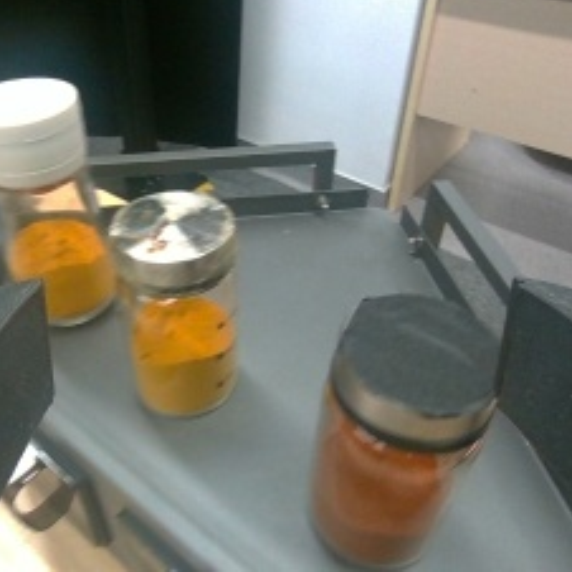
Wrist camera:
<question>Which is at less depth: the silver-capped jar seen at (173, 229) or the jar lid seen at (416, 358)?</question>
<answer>the jar lid</answer>
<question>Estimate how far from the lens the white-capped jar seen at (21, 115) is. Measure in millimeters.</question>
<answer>~248 millimeters</answer>
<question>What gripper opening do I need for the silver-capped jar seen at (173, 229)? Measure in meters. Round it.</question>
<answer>~0.05 meters</answer>
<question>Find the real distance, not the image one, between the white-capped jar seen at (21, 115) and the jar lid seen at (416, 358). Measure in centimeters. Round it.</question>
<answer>~20 centimeters</answer>
